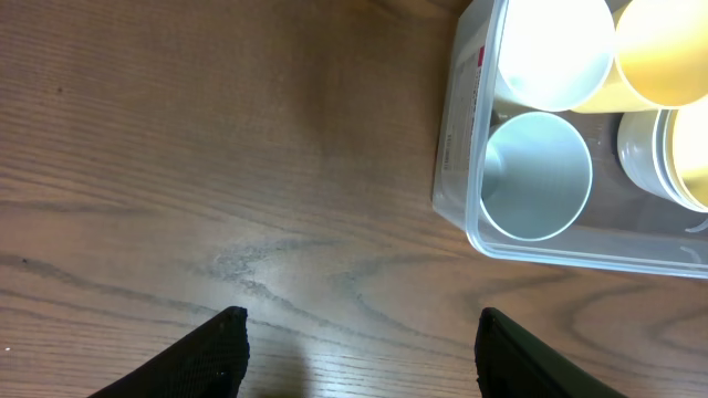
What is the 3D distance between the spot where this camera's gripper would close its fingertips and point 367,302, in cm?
21.3

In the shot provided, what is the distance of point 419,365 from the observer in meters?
0.31

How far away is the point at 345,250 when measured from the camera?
294 mm

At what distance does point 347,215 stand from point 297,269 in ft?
0.20

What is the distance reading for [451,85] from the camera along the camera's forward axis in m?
0.27

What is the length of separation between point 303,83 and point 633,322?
14.73 inches

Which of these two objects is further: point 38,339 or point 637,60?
point 38,339

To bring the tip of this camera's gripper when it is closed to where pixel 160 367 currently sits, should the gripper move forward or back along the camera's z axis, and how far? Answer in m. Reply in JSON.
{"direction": "back", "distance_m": 0.033}

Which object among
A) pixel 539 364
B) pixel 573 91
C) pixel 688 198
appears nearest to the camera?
pixel 539 364

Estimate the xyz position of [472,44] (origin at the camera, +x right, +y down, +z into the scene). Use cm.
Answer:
(7.6, -10.2, 23.4)

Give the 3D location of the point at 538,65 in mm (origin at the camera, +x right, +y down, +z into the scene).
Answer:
(112, -83, 221)

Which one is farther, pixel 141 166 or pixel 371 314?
pixel 371 314

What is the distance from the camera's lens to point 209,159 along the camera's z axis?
10.69 inches

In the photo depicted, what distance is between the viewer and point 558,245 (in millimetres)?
224

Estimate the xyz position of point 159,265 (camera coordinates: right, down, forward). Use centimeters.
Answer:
(-15.2, 5.1, 27.5)

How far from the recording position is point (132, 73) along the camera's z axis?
25.8 centimetres

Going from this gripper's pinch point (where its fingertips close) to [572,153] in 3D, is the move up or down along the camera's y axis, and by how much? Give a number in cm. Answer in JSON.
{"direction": "up", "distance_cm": 6.2}

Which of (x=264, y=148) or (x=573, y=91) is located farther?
(x=264, y=148)

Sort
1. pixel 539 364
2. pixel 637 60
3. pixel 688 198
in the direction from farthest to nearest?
pixel 688 198
pixel 637 60
pixel 539 364

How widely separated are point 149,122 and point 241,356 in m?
0.23

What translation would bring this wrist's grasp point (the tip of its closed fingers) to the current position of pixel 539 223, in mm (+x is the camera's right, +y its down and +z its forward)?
(118, -18, 134)

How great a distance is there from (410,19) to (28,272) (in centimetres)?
34.6

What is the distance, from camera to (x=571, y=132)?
0.21 metres

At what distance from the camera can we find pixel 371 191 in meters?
0.29

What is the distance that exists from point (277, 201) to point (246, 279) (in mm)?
67

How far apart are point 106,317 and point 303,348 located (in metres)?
0.15

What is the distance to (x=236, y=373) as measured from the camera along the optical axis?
9.0cm
